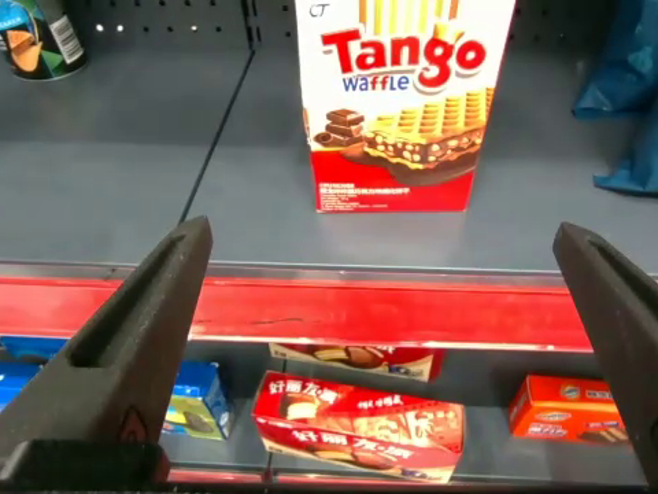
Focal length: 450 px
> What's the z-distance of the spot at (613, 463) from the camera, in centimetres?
54.4 centimetres
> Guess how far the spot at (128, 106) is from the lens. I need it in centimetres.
38.3 centimetres
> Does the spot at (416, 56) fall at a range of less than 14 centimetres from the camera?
no
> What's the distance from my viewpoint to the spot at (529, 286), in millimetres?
240 millimetres
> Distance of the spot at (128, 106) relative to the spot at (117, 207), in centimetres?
12.7 centimetres
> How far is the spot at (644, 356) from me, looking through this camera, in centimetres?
8.1 centimetres
